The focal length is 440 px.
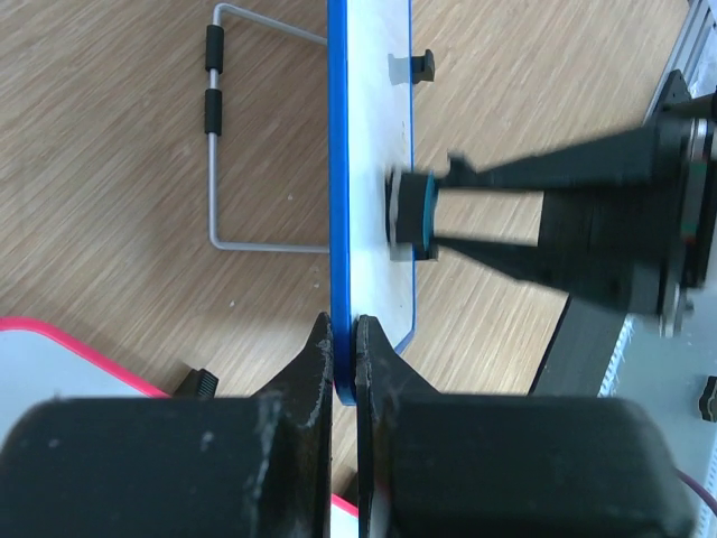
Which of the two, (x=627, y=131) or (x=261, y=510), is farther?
(x=627, y=131)

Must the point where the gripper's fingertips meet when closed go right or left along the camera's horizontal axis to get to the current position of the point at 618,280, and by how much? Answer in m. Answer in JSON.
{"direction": "right", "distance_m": 0.104}

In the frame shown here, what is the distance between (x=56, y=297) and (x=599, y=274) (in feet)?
0.85

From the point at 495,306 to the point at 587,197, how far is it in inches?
8.68

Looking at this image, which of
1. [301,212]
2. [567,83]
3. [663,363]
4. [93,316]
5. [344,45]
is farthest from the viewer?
[663,363]

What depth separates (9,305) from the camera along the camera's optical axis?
0.21 m

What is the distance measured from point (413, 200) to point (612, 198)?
87mm

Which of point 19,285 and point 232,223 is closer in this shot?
point 19,285

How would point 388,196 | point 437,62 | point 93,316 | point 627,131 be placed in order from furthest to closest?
point 437,62
point 93,316
point 388,196
point 627,131

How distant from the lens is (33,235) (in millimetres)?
220

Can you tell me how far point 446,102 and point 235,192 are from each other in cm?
21.4

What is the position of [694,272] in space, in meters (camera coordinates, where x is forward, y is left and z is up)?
(0.164, -0.126, -0.001)

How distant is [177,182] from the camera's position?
0.26 meters

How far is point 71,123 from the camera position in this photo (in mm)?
231

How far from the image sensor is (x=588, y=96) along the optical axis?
0.52 meters

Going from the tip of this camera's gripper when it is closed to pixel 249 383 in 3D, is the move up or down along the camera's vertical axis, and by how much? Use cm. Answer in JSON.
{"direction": "down", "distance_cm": 5.4}

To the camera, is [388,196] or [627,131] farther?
[388,196]

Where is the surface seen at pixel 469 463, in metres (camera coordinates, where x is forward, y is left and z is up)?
(0.032, -0.008, -0.014)

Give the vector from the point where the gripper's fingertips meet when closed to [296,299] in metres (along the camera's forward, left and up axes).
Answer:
(0.153, 0.040, -0.001)

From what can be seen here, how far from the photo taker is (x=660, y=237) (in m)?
0.17

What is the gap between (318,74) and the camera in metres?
0.32

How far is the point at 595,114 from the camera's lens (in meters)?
0.53

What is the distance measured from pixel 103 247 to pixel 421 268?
23.1 cm

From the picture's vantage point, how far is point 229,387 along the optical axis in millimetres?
275

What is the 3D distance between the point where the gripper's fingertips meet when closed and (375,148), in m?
0.07

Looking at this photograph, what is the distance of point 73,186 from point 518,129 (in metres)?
0.39

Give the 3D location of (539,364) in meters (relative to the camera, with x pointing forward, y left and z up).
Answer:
(0.457, -0.188, -0.097)
